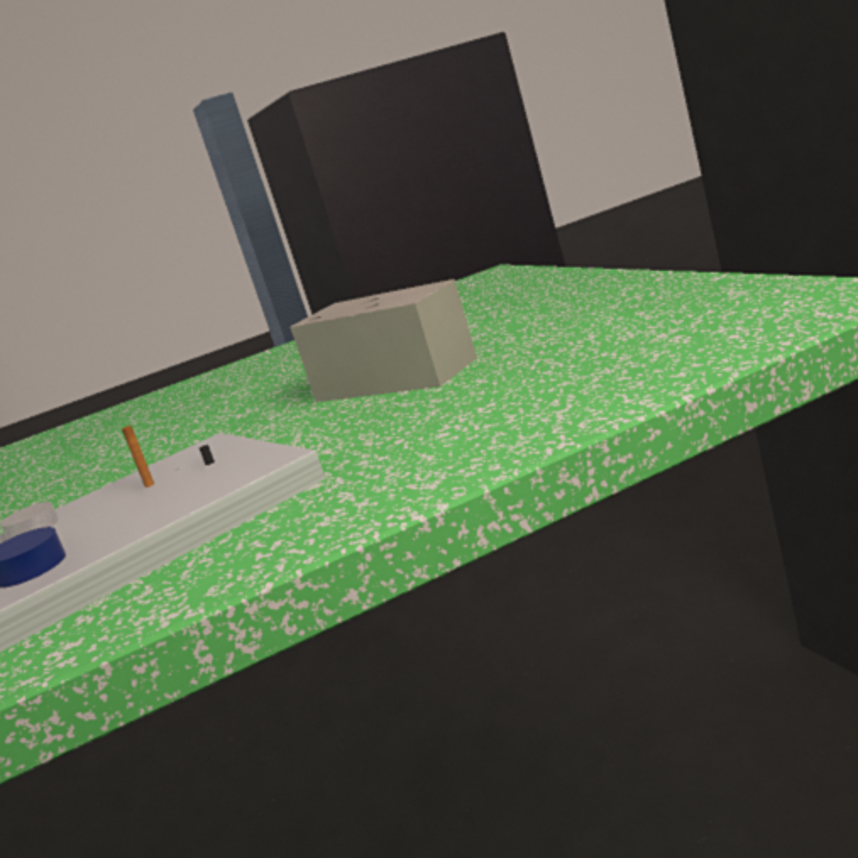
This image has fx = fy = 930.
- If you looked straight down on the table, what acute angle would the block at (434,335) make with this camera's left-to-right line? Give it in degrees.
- 30°.
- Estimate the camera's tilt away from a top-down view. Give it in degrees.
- 73°.
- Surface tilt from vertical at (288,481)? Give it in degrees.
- 0°.
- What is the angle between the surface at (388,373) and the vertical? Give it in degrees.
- 0°.
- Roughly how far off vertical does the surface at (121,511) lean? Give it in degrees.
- 90°.
